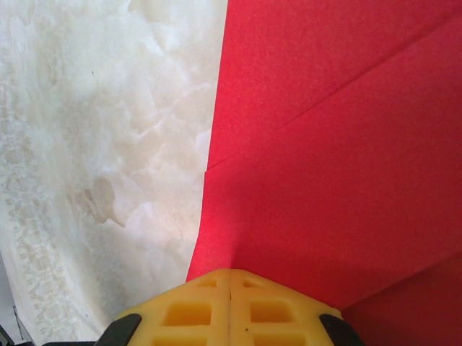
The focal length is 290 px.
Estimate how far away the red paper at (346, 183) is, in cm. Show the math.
Real size ≈ 4.1 cm
Opposite edges: (304, 114), (405, 277)
Size in the image = sqrt((405 - 304)^2 + (277 - 114)^2) = 192 px
Depth = focal length * real size / size in the image = 290 * 4.1 / 192 = 6.2 cm
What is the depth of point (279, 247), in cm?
7.8
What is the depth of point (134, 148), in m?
0.119
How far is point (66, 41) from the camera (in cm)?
14.1
